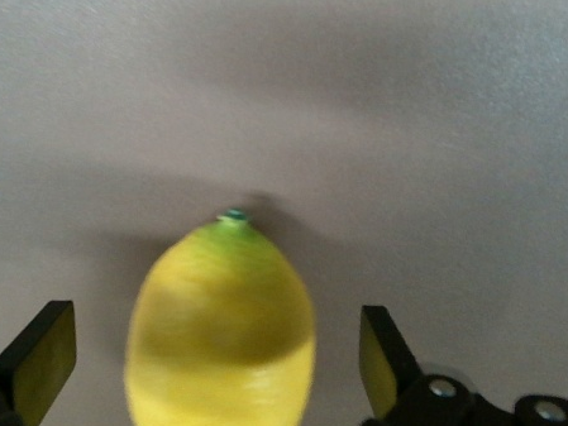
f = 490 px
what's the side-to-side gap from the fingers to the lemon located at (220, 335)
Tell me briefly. About 0.2 centimetres right, I think.
